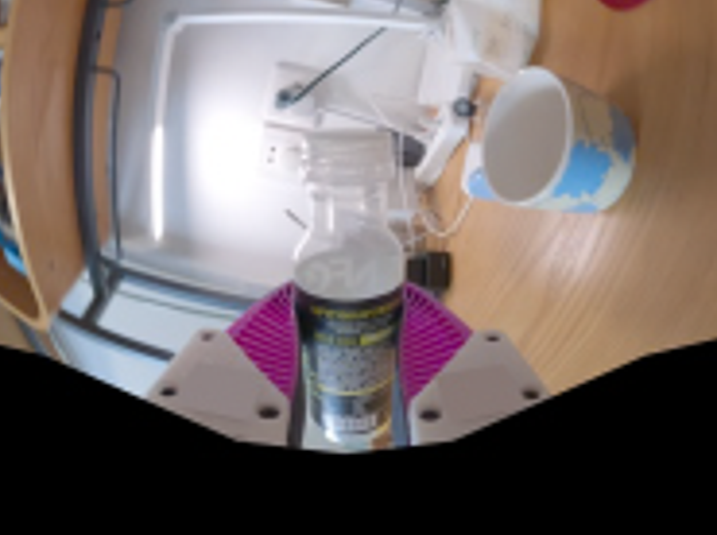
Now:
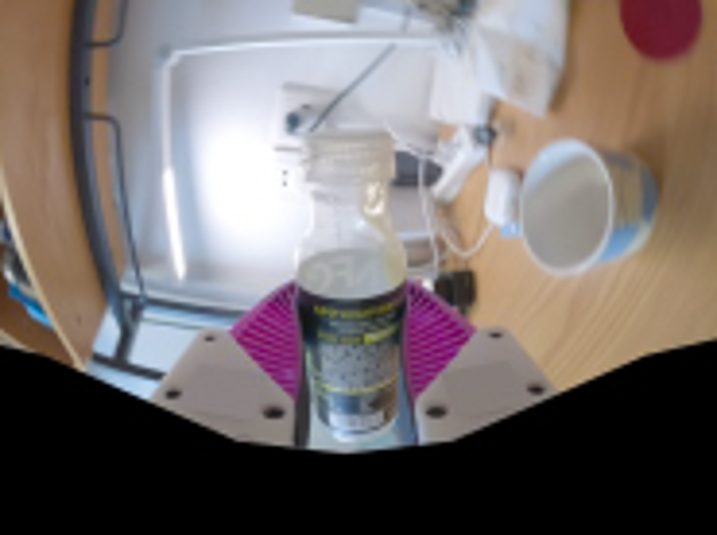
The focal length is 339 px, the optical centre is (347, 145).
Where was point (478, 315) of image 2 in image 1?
[454, 300]
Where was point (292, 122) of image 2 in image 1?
[283, 98]
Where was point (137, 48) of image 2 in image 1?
[146, 19]
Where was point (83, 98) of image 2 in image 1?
[91, 52]
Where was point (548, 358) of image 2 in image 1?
[525, 341]
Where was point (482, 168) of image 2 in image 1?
[462, 146]
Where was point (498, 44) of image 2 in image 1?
[472, 12]
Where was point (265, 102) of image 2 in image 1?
[259, 77]
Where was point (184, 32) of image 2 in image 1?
[190, 7]
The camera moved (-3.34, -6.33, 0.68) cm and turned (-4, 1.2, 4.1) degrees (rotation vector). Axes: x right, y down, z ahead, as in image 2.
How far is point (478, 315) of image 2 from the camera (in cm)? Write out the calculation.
In image 1: (454, 300)
Lens distortion: too large to triangulate
Depth by eye ≈ 35.4 cm
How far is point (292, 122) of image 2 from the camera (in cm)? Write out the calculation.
In image 1: (283, 98)
Lens distortion: small
Corrected for the turn = (283, 98) rotated by (4, -1.2, -4.1) degrees = (271, 78)
Disparity in y = 78 - 122 = -44 px
Pixels from centre = 78 - 145 = -67 px
Depth = (focal length × move down - pixels from centre × move ahead) / disparity = (339 × (-6.33) - (-67) × 0.68) / (-44) = (-2145.87 - (-45.56)) / (-44) = -2100.31 / (-44) = 47.7 cm
